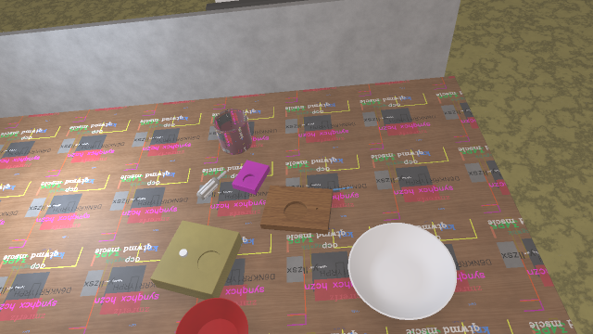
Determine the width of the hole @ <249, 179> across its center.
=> approx. 29 mm
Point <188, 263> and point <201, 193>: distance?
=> approx. 178 mm
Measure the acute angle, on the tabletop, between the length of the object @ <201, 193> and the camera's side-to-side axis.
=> approx. 55°
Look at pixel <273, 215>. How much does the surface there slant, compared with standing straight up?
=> approx. 90°
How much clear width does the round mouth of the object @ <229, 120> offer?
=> approx. 76 mm
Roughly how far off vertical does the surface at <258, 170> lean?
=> approx. 89°
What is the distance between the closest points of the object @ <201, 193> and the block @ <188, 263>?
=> approx. 75 mm
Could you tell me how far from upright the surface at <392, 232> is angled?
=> approx. 44°
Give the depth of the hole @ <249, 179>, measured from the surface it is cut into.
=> approx. 7 mm
